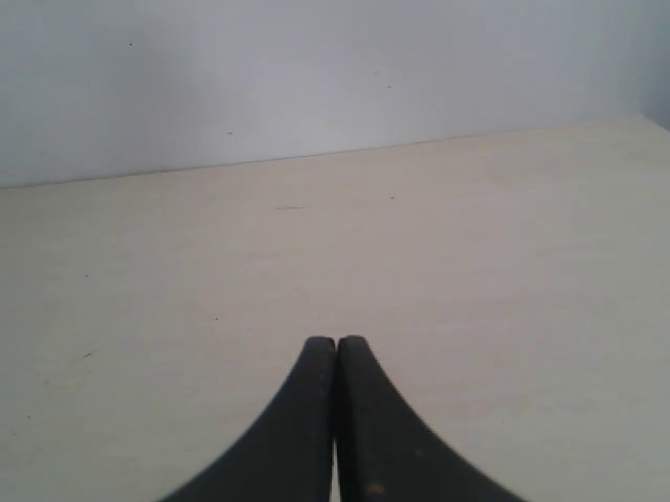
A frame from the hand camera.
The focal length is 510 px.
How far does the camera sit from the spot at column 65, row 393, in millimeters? Depth: 370 millimeters.
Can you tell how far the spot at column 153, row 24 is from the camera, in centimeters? Looks like 59.3 centimeters.
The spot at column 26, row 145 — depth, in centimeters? I'd estimate 67.2 centimeters.
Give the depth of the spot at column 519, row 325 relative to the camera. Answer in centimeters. The depth is 38.2 centimeters.
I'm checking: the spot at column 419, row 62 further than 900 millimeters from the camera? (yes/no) no
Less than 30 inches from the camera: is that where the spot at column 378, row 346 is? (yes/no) yes
